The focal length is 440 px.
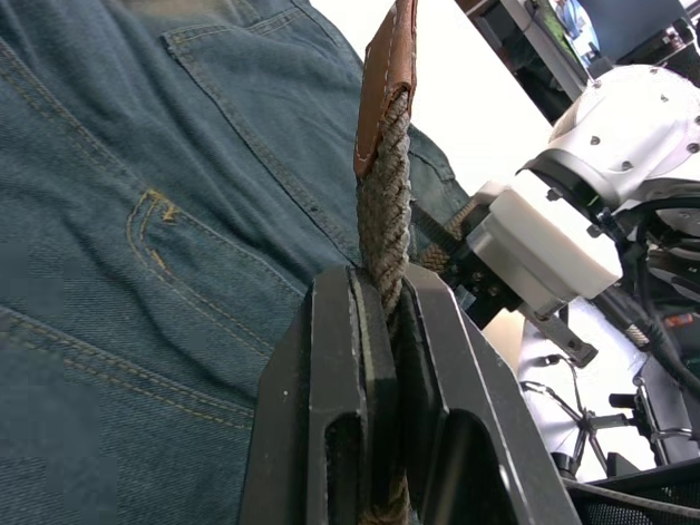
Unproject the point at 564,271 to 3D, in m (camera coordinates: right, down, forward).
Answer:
(0.072, 0.003, 0.148)

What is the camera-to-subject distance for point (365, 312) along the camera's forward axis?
0.238 feet

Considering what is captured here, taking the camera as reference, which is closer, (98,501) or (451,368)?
(451,368)

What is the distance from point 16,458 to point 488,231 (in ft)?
0.61

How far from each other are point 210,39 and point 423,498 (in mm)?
298

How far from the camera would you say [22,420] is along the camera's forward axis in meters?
0.16

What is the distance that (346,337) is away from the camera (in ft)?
0.21

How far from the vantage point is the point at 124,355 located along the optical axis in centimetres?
18.5

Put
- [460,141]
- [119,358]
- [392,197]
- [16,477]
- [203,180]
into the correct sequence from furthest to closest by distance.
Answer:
[460,141]
[203,180]
[119,358]
[16,477]
[392,197]

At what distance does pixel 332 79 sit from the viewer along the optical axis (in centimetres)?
34.8

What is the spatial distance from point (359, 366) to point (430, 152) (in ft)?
1.12

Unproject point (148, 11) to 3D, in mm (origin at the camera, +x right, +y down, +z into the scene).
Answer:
(-123, -153, 265)

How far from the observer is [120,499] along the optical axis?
0.17m

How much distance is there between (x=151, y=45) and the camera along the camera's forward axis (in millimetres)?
252

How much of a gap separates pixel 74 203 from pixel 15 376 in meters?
0.08

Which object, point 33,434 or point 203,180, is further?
point 203,180

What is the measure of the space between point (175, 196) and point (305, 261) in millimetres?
78

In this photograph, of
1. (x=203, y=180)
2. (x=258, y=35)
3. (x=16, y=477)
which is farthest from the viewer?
(x=258, y=35)

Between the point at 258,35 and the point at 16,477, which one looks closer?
the point at 16,477

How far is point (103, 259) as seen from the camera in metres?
0.19

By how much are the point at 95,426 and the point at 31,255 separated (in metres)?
0.07

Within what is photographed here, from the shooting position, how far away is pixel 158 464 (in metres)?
0.18

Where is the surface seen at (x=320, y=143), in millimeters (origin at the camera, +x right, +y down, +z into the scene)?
(-21, -85, 315)
